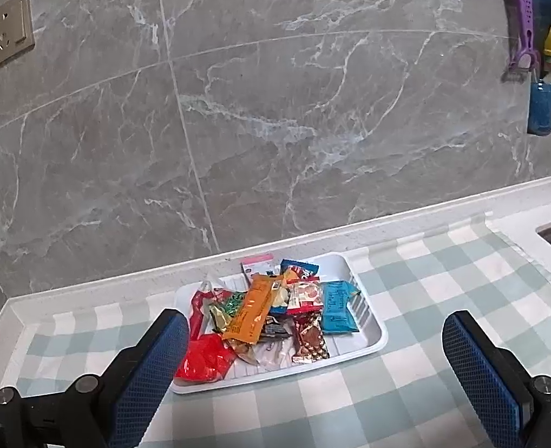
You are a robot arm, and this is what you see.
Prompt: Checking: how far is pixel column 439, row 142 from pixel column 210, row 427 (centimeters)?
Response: 62cm

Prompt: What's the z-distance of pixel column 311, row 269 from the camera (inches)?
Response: 23in

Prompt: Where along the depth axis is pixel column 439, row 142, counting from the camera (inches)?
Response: 23in

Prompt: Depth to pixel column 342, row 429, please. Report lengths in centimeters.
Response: 35cm

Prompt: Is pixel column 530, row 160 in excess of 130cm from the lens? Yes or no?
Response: No

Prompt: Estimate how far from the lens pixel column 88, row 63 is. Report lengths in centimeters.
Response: 40cm

